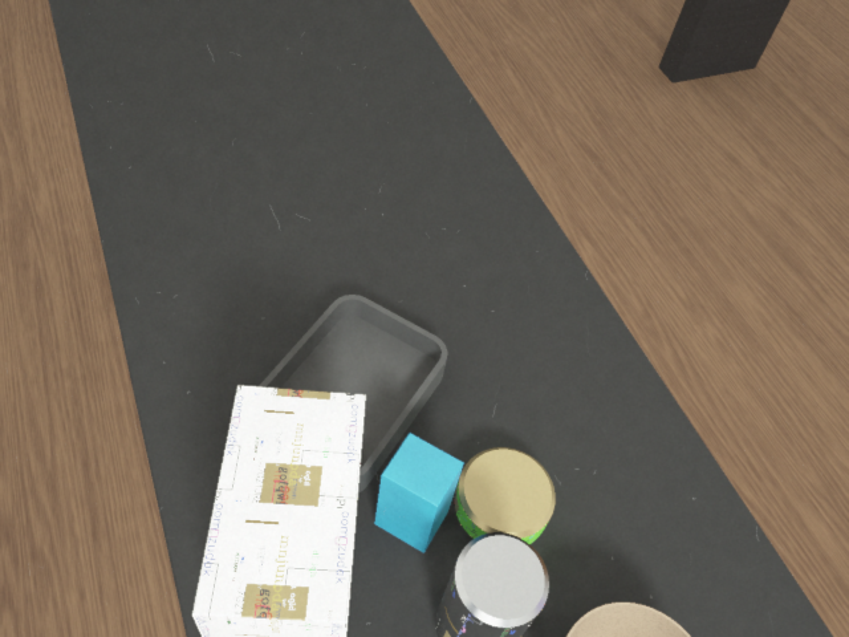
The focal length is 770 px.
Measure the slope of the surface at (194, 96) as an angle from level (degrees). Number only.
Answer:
0
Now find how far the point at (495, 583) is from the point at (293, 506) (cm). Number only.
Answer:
16
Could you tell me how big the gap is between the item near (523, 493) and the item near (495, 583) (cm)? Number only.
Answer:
3
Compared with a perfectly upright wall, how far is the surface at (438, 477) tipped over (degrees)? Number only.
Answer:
90
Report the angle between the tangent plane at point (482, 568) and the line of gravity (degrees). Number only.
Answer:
90
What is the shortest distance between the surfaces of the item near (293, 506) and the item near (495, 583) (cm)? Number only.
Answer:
7
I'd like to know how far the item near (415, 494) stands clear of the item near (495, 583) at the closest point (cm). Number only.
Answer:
4
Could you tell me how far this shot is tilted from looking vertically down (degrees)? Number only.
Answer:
37
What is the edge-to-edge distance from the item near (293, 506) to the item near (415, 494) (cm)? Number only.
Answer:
2
